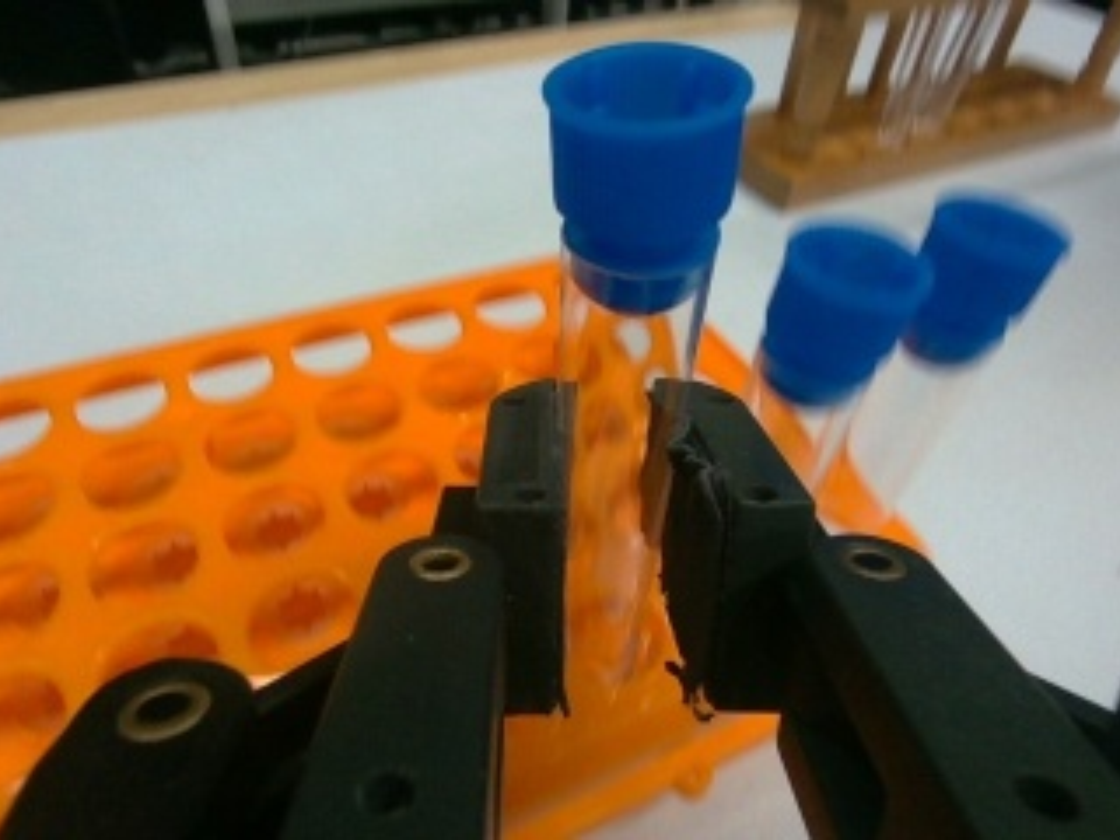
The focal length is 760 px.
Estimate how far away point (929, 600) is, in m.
0.066
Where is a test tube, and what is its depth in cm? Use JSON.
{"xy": [995, 246], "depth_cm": 9.3}
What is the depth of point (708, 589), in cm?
7.8
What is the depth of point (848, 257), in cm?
8.9
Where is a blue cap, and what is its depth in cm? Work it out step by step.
Location: (852, 292)
Edges: (781, 278), (886, 348)
Size in the image = √((886 − 781)² + (348 − 278)²) = 126 px
True size ≈ 1.4 cm
Depth = focal length × true size ÷ size in the image = 760 × 1.4 ÷ 126 = 8.4 cm
